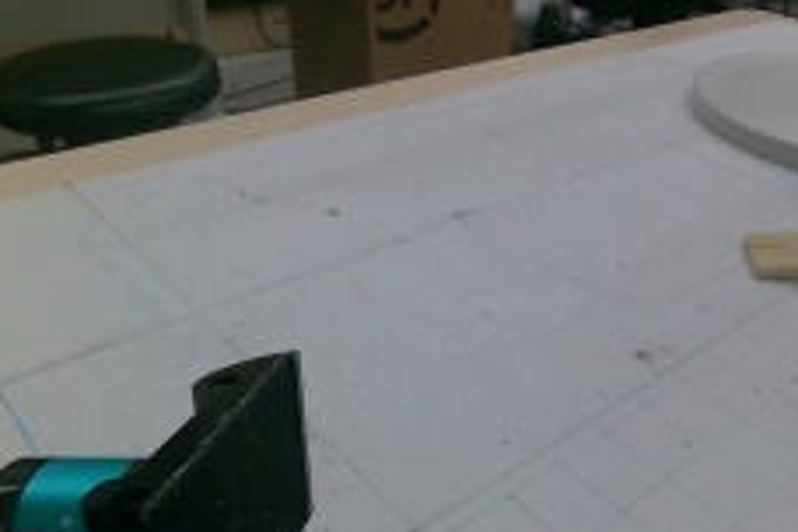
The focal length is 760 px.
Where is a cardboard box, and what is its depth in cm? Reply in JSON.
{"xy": [400, 1], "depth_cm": 167.0}
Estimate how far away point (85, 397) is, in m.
0.229
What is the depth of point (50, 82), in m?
1.001
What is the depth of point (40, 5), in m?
1.628
